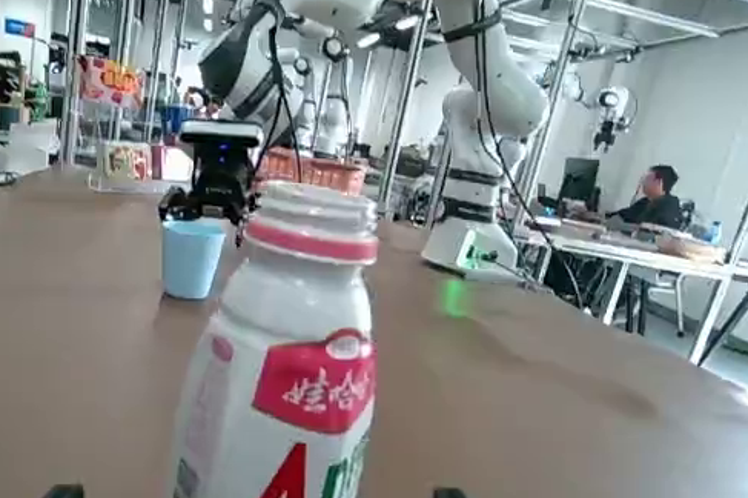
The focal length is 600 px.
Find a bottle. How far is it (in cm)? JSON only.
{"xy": [269, 434], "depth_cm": 17.3}
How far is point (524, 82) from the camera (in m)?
1.10
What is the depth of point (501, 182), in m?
1.24
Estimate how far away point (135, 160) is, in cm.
146.7
